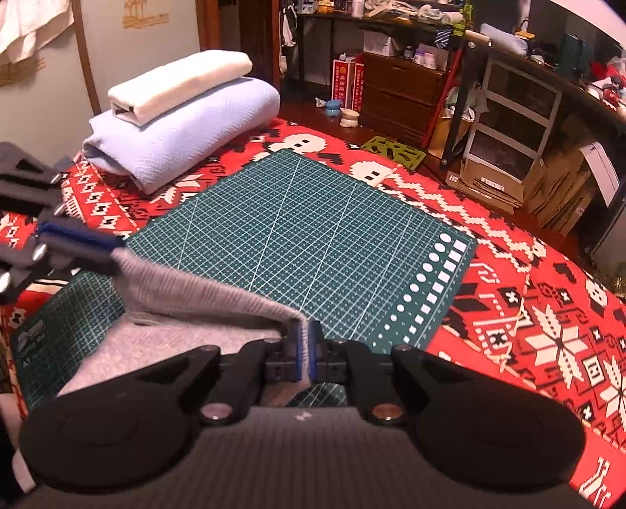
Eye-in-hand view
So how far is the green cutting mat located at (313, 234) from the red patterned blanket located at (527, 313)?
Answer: 0.243 m
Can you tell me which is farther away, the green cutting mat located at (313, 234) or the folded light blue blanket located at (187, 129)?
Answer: The folded light blue blanket is deeper.
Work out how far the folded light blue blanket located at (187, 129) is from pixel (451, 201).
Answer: I get 0.371 m.
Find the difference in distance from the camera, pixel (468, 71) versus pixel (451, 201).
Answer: Pixel (468, 71) sits 0.636 m further back.
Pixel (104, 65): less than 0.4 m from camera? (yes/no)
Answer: no
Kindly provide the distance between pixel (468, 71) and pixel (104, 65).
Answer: Roughly 1.729 m.
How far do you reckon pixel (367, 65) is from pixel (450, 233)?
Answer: About 1.572 m apart.
